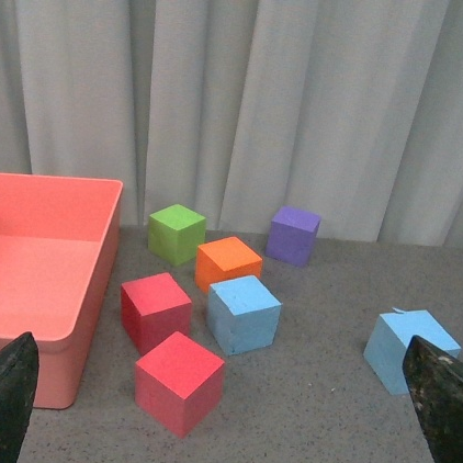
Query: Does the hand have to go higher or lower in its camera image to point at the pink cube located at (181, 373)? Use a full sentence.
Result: In the wrist camera image, pointing straight at the pink cube located at (181, 373) requires the gripper to move down.
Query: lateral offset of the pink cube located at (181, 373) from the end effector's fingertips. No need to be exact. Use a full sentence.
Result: The lateral move that lines the hand up with the pink cube located at (181, 373) is 6mm to the left.
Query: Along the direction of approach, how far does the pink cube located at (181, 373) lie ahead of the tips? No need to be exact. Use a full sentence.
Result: In the pointing direction, the distance still to close between the jaws and the pink cube located at (181, 373) is 212mm.
